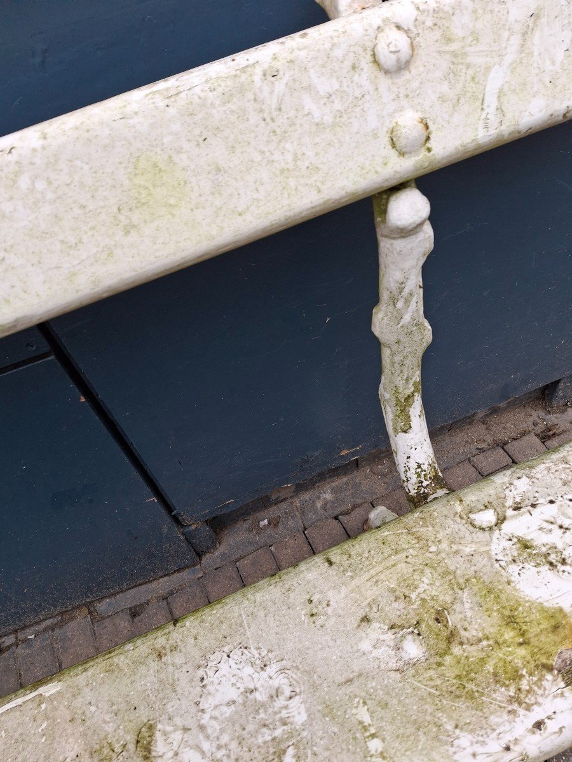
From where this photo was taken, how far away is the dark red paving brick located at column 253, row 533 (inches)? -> I'd estimate 58.5 inches.
